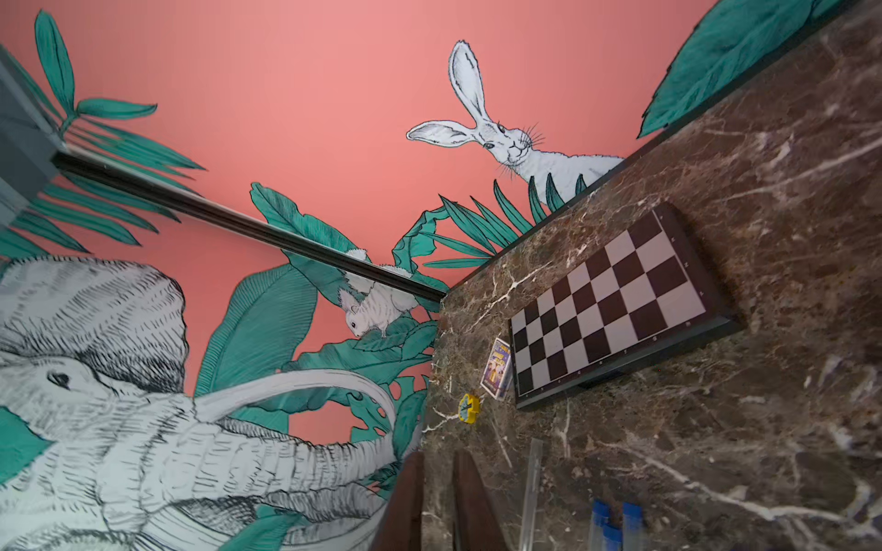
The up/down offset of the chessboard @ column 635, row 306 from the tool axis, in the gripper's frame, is 8.2 cm down.
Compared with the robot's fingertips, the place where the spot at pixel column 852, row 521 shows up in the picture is lower.
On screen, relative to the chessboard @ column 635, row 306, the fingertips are lower.
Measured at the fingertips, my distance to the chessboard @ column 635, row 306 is 32.1 cm.
